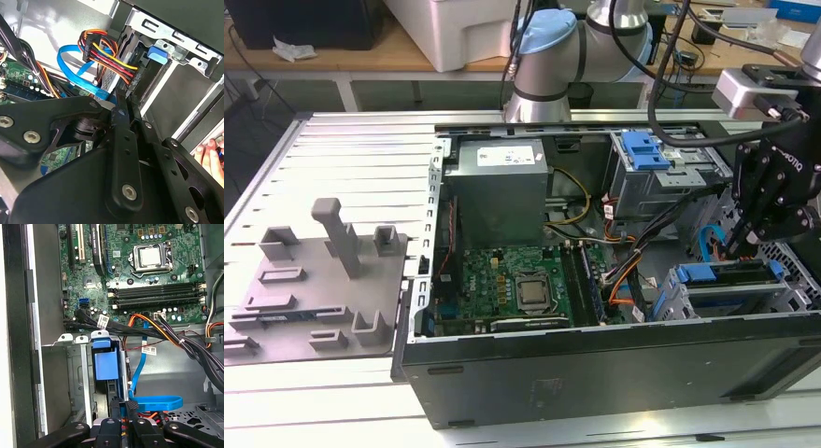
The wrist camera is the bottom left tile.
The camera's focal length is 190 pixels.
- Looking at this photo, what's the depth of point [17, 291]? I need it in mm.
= 171
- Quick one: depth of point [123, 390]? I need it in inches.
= 7.5
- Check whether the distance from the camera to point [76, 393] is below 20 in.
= Yes
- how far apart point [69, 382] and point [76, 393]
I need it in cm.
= 2.5
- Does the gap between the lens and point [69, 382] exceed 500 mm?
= No
